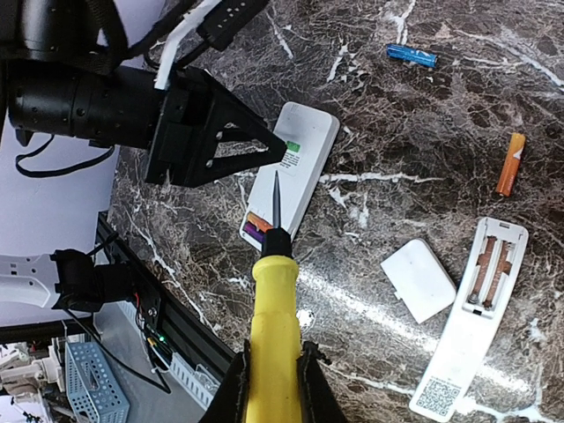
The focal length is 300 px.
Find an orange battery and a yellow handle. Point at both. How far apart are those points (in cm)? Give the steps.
Orange battery: at (506, 182), depth ~ 15.6 cm
Yellow handle: at (273, 403), depth ~ 6.5 cm
Offset in the image plane ~ 16.5 cm
Depth offset = 15.6 - 6.5 = 9.1 cm
Straight-line distance = sqrt(offset in the image plane**2 + depth offset**2) = sqrt(16.5**2 + 9.1**2) = 18.8 cm
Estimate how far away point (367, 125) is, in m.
0.23
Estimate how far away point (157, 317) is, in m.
0.40
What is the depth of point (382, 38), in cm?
21.7
